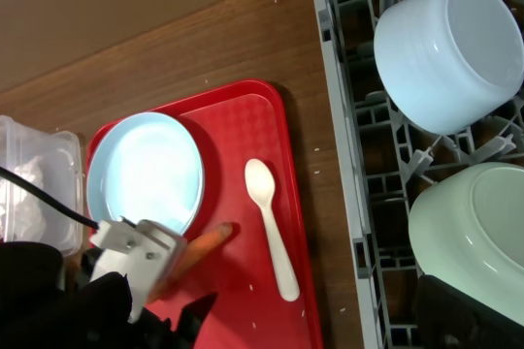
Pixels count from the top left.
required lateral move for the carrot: left
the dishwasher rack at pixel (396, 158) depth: 31.6 centimeters
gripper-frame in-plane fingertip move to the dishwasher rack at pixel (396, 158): 12.6 centimeters right, 4.6 centimeters down
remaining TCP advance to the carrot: 21.6 centimeters
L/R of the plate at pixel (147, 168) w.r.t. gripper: left
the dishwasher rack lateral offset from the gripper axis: 12.6 centimeters right
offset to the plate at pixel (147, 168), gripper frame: 16.7 centimeters left, 9.8 centimeters down, 31.5 centimeters forward
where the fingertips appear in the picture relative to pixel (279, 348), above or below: above
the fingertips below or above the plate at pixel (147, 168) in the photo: below
